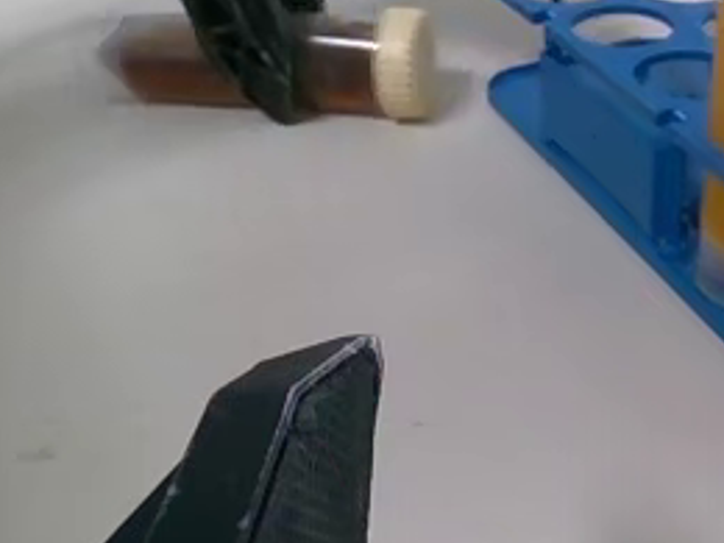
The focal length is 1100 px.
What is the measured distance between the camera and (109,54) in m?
0.390

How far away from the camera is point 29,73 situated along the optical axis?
16.57 inches

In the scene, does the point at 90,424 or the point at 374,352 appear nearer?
the point at 374,352

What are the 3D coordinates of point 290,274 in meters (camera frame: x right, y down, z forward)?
(-0.018, 0.001, 0.298)

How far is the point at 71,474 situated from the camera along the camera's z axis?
244mm

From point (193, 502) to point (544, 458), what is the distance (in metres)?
0.166

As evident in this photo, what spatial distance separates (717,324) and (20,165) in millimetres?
223

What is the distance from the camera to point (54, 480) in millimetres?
243

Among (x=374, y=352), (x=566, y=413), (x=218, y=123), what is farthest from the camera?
(x=218, y=123)

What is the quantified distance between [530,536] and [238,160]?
0.180m

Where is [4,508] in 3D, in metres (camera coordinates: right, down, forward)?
(-0.074, 0.050, 0.239)

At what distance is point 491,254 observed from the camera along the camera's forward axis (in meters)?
0.295

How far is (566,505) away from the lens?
0.216 m

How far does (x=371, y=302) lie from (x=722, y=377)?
9.0cm

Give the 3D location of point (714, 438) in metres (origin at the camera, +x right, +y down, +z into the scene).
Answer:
(0.076, 0.036, 0.226)

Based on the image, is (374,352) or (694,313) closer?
(374,352)

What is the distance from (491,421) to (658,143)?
80mm

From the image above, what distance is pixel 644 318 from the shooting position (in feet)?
0.866

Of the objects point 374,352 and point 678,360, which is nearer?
point 374,352

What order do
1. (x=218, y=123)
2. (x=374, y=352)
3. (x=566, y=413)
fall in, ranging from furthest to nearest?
(x=218, y=123) → (x=566, y=413) → (x=374, y=352)

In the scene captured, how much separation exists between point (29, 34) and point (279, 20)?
5.46 inches

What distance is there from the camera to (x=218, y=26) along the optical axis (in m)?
0.357

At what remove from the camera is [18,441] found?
25.6cm
